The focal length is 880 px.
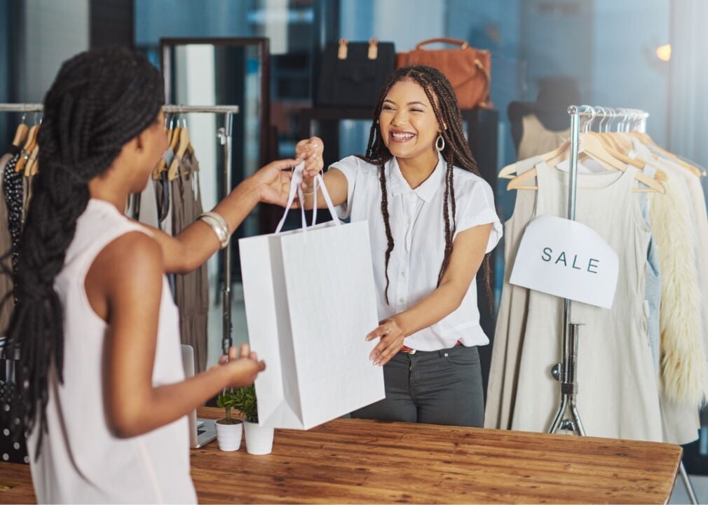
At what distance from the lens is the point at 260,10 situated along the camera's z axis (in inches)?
173

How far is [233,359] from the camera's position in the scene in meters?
1.40

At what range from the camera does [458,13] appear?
4.16 metres

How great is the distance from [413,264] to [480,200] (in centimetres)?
24

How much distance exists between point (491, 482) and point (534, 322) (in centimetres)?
137

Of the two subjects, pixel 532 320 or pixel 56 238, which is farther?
pixel 532 320

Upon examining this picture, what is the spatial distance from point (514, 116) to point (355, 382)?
8.38ft

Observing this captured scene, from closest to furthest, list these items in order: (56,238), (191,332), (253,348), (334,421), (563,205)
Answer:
(56,238)
(253,348)
(334,421)
(563,205)
(191,332)

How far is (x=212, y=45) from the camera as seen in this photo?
426cm

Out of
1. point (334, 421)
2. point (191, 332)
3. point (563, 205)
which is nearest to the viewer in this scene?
point (334, 421)

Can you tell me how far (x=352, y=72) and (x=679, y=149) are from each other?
1505 millimetres

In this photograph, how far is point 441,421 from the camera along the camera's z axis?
2.30 metres

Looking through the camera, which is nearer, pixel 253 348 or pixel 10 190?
pixel 253 348

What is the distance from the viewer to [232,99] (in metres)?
4.29

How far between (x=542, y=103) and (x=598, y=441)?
239 centimetres

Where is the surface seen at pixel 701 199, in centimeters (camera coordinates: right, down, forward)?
(122, -19, 308)

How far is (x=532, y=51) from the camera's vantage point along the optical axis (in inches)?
161

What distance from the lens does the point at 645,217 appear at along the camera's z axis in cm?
292

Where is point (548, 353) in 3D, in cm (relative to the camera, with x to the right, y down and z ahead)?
(67, 35, 301)

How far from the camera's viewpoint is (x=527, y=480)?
5.61 feet

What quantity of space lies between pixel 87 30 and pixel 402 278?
2898 millimetres

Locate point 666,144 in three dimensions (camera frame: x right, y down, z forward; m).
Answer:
(1.41, -0.48, 3.97)

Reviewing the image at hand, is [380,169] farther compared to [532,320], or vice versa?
[532,320]
